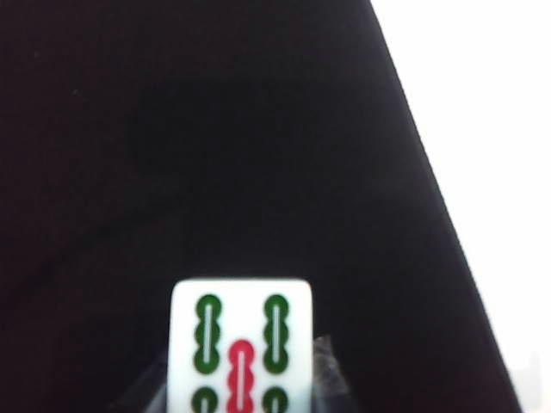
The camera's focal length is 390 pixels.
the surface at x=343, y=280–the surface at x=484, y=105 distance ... 8.2 cm
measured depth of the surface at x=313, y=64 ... 12.5 cm
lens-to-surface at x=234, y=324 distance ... 8.6 cm
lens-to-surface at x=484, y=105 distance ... 13.9 cm
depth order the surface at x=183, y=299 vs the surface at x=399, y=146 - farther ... the surface at x=399, y=146
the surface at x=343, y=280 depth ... 11.9 cm
